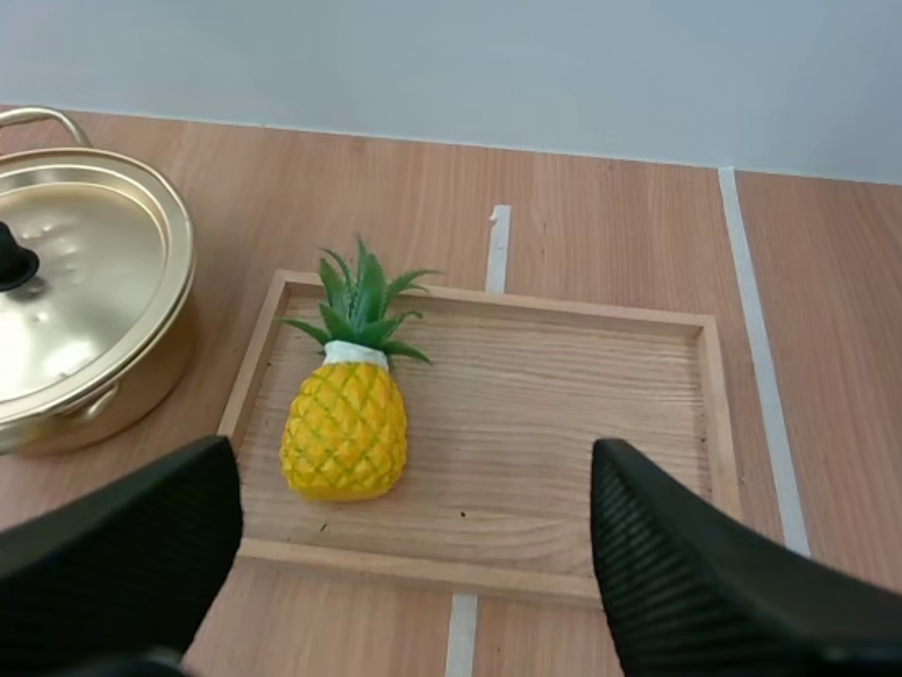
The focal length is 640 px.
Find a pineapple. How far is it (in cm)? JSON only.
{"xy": [345, 427], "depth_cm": 27.6}
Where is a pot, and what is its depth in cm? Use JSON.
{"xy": [76, 238], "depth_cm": 31.7}
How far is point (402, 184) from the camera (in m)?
0.45
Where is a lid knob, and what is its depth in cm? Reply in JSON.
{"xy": [2, 264], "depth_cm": 28.9}
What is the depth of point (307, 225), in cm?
42.4
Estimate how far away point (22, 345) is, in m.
0.28
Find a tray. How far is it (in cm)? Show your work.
Position in the image: (532, 379)
Opposite edges: (466, 590), (498, 295)
Apparent span = √((498 - 466)² + (590 - 295)²) = 297 px
True span ≈ 15.7 cm
Depth = focal length · true span / apparent span = 640 · 15.7 / 297 = 33.8 cm
